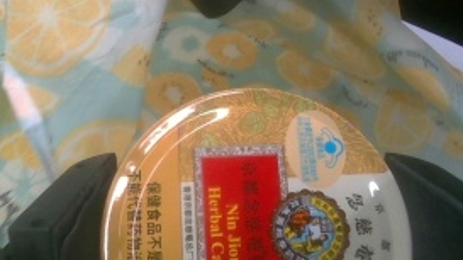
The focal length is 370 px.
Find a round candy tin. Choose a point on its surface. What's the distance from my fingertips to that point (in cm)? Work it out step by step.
Where the fingertips would meet: at (245, 177), depth ≈ 11.4 cm
Round candy tin: at (256, 248), depth ≈ 6.9 cm
Forward = object depth − fingertip depth = 6.9 − 11.4 = -4.5 cm
Right of the fingertips ≈ -0.2 cm
Down from the fingertips ≈ 1.0 cm
Distance = √(forward² + right² + down²) = √((-4.5)² + (-0.2)² + 1.0²) = 4.6 cm
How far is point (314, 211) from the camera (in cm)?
7.2
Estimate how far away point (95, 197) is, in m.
0.076
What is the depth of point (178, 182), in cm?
7.1
